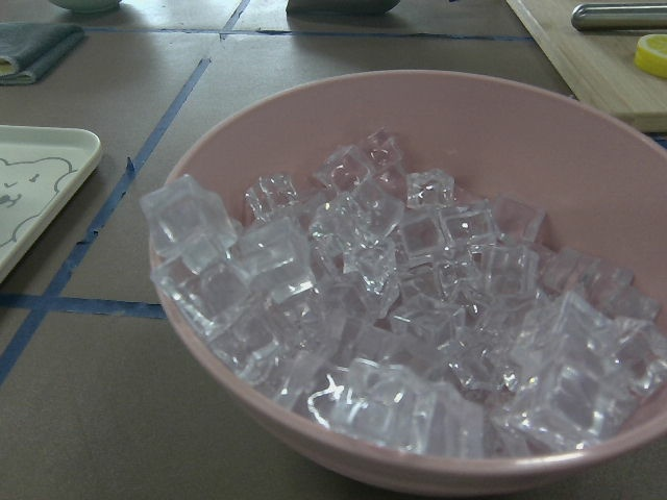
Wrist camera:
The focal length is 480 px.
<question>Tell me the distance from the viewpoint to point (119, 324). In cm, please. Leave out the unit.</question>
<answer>25.8</answer>
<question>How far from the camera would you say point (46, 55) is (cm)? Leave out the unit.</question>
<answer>48.6</answer>
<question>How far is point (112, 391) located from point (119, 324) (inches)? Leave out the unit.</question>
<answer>1.6</answer>
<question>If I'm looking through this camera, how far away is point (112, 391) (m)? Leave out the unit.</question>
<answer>0.230</answer>
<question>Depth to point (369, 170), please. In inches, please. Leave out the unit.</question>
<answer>9.8</answer>
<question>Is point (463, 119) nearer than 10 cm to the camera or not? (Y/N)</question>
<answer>N.</answer>
